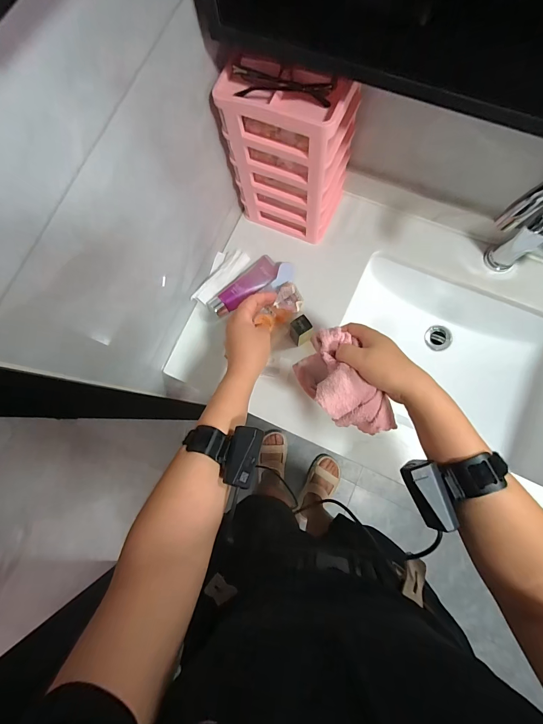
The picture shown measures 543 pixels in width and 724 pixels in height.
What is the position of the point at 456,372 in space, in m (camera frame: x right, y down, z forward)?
(0.456, 0.026, 0.804)

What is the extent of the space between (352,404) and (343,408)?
1.3 cm

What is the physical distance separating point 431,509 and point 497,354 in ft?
1.865

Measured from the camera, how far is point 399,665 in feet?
0.992

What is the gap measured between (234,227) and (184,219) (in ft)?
0.610

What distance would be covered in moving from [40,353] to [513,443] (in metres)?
0.835

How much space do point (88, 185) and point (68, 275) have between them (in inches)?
3.61

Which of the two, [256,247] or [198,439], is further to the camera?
[256,247]

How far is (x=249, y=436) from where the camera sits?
1.288ft

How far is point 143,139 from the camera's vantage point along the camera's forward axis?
1.177ft

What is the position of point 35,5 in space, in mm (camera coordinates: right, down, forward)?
(-160, -241, 221)

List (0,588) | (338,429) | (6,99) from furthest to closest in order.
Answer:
(0,588) → (338,429) → (6,99)

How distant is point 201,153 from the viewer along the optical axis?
46.7 cm

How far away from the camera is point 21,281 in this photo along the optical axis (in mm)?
297

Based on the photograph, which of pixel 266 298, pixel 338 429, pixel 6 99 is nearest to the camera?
pixel 6 99

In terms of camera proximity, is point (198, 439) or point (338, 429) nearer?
point (198, 439)

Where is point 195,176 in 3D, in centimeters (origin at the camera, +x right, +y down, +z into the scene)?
(-11.1, -27.1, 47.6)

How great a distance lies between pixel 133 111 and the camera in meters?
0.332

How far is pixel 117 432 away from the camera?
1399 mm

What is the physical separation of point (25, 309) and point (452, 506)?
465mm

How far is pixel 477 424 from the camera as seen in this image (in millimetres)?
742

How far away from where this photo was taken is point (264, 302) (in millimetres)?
534

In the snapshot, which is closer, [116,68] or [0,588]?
[116,68]
